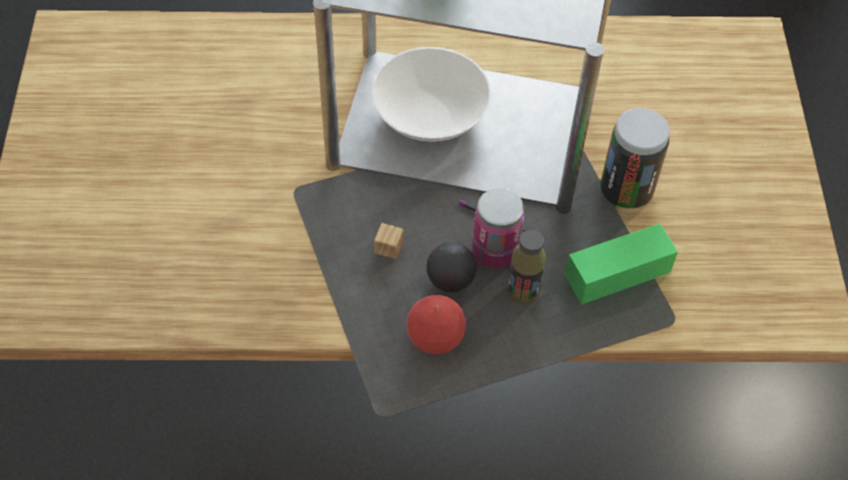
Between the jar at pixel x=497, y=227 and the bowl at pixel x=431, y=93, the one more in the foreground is the jar.
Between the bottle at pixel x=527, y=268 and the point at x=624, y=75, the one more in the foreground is the bottle at pixel x=527, y=268.
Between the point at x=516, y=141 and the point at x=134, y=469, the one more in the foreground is the point at x=516, y=141.
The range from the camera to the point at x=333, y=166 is 1.70 m.
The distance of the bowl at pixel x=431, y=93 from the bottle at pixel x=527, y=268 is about 0.39 m.
